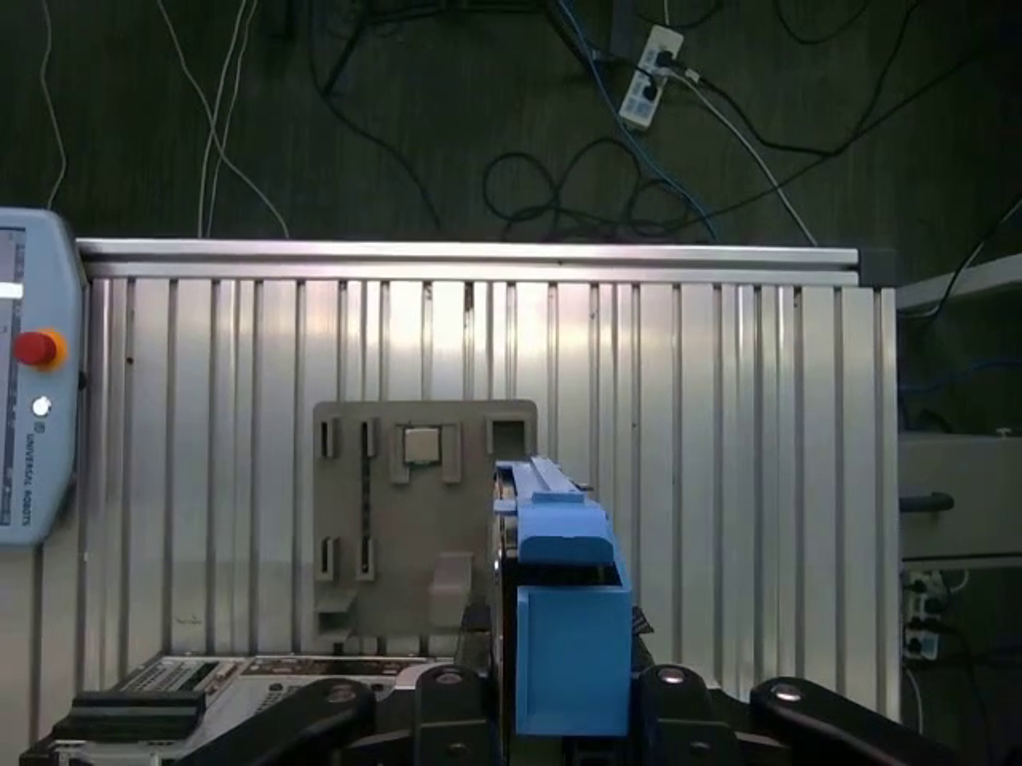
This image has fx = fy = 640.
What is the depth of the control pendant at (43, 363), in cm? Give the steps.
Actual size: about 29.0 cm
Edges: (43, 211), (43, 540)
Size in pixels = 540 - 211 = 329 px
Depth = focal length * actual size / size in pixels = 640 * 29.0 / 329 = 56.4 cm
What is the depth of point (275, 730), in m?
0.095
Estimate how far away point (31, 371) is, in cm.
54.9
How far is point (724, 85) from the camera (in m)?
1.470
